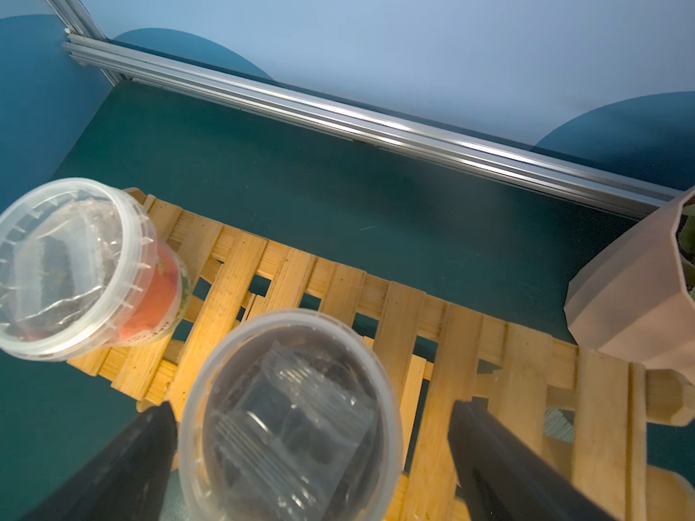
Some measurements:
To point right at the lid located at (57,259), I need to shift 4.0 inches left and 1.0 inches up.
Measured from the camera, the lid located at (57,259) is 5.0 inches away.
